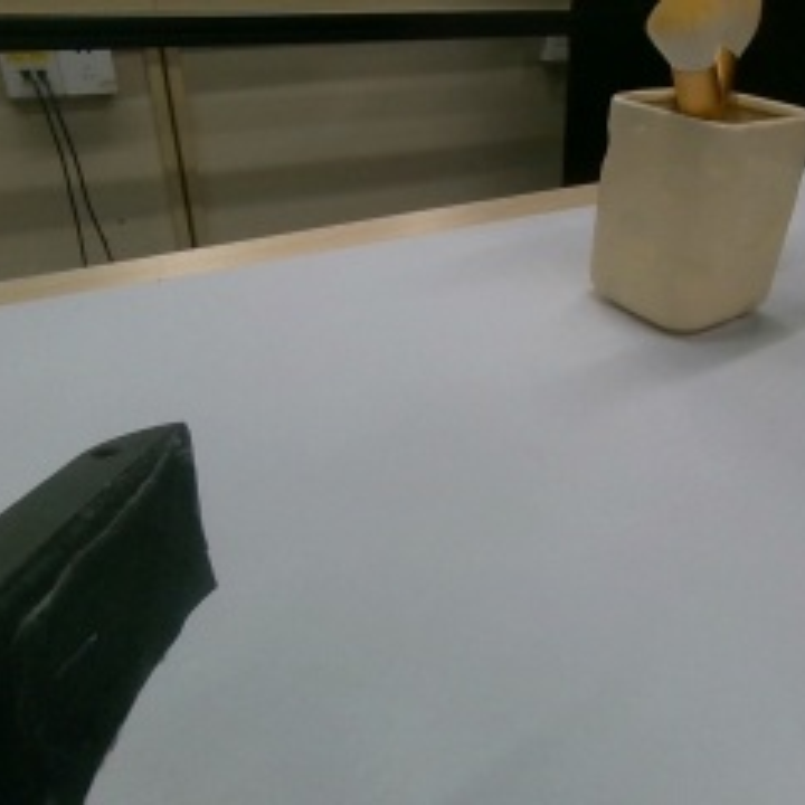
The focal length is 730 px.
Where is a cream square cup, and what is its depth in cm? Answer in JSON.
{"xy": [699, 206], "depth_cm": 34.2}
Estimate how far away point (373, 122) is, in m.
1.60
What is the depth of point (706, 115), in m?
0.38
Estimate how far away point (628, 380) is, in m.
0.34
